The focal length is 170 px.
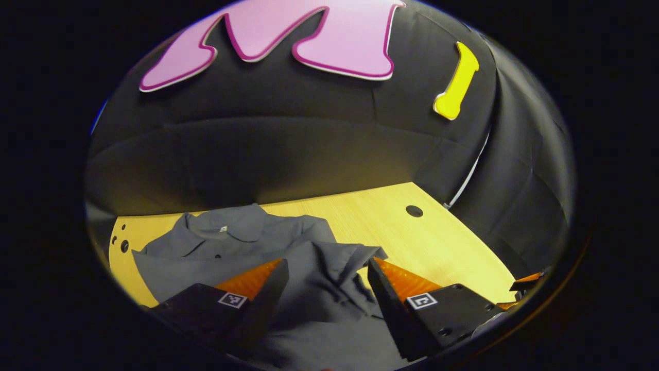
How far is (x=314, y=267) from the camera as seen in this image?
24.5 cm

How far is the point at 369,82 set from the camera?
7.85 inches

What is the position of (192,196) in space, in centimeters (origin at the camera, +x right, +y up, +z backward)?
(-27.5, -1.5, -24.8)

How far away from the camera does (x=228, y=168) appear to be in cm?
24.0

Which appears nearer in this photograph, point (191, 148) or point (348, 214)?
point (191, 148)

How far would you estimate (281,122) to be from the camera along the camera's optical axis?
211 mm

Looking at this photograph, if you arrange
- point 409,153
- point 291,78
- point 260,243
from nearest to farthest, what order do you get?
point 291,78 → point 260,243 → point 409,153

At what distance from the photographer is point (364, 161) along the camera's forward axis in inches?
14.17

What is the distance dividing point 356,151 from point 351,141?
0.03 m

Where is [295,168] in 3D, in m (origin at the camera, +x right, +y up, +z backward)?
(-0.064, 0.045, -0.300)

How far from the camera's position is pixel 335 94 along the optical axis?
20.2 centimetres

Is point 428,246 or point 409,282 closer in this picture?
point 409,282

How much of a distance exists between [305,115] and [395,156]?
0.880ft

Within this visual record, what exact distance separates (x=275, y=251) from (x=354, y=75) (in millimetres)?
346

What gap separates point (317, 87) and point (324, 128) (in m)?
0.08

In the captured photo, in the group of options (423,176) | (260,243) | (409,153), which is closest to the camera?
(260,243)

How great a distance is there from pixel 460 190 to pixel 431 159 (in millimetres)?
354

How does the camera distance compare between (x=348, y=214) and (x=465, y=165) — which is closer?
(x=348, y=214)

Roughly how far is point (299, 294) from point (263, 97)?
12.53 inches

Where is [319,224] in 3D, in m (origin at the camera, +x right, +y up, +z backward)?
(-0.019, -0.081, -0.327)

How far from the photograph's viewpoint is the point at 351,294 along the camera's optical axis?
0.667 feet

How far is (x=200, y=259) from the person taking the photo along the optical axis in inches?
8.57

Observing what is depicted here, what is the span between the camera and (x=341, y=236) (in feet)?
1.08
